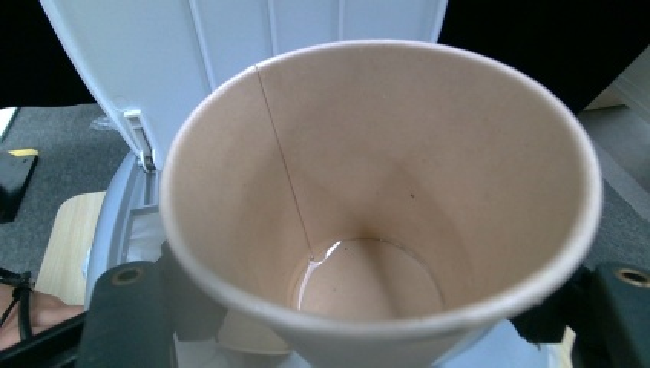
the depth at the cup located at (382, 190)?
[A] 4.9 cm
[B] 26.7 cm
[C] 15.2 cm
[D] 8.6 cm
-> C
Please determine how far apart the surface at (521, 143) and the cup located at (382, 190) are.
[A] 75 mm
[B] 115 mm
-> A
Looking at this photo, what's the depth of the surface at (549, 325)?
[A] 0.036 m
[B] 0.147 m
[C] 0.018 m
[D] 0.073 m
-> D
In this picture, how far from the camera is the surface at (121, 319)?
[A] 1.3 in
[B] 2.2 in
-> B
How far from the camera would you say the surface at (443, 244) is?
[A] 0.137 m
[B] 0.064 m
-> A
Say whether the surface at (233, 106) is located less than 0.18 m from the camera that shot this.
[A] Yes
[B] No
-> A
